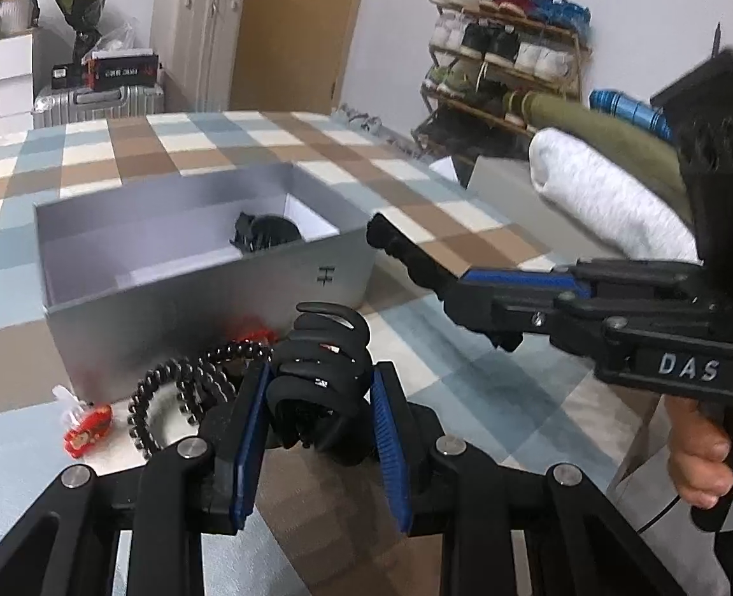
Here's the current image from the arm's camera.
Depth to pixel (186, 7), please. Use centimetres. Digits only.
102.1
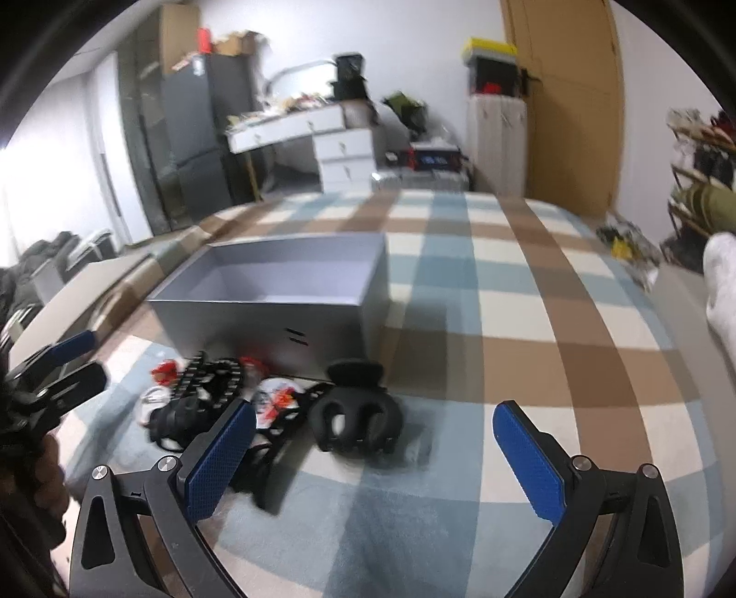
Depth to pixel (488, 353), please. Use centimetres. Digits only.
19.2
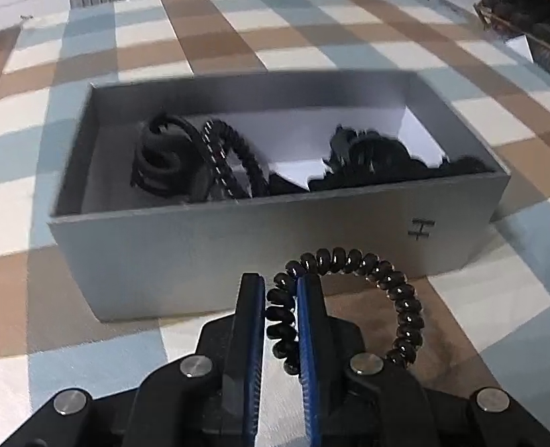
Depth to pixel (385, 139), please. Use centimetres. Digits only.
20.1
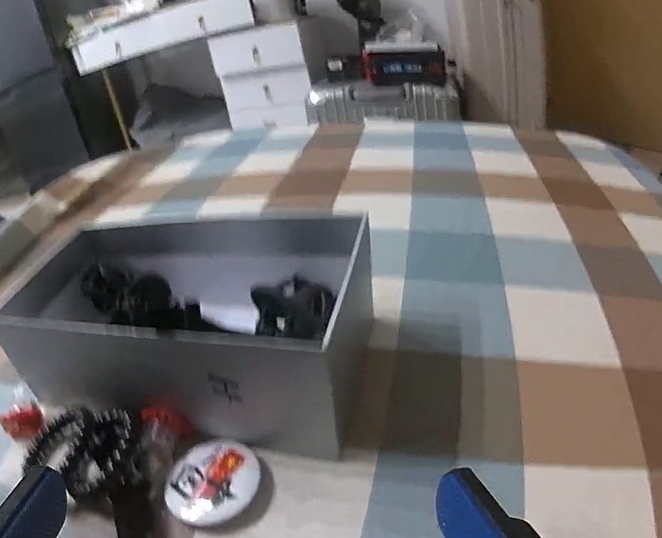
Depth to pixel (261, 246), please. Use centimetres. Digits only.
23.9
